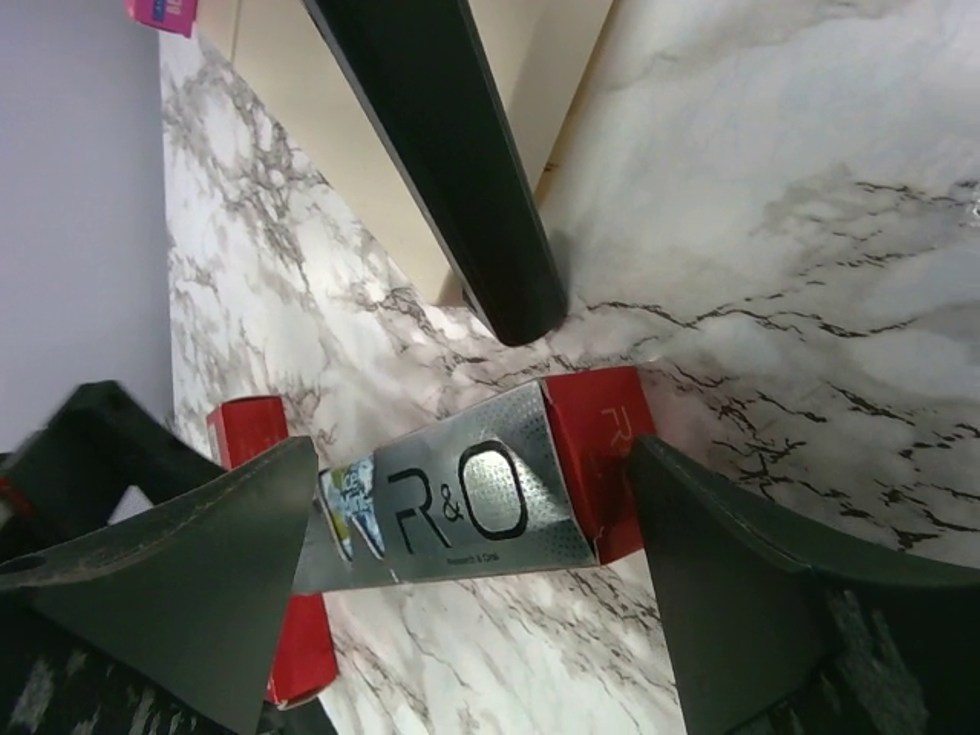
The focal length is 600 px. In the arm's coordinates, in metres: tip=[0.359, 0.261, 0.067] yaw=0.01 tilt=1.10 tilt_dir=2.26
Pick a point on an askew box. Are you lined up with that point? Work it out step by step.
Askew box: pixel (512, 486)
Where the gripper would land, going straight down: (497, 445)
Gap right in the image ≈ 0.006 m
Gap up in the image ≈ -0.009 m
Image right, in the arm's axes = (cos(yaw), sin(yaw)) = (cos(0.01), sin(0.01)) = (1.000, 0.010)
Image up, in the arm's axes = (-sin(yaw), cos(yaw)) = (-0.010, 1.000)
Move = gap right × image right + gap up × image up = 0.006 × (1.000, 0.010) + (-0.009) × (-0.010, 1.000) = (0.006, -0.009) m
Target = tip + move = (0.359, 0.261) + (0.006, -0.009) = (0.365, 0.252) m
Distance to move = √(0.006² + (-0.009)²) = 0.011 m
Lined up (within 0.02 m)? 0.011 < 0.02, so yes
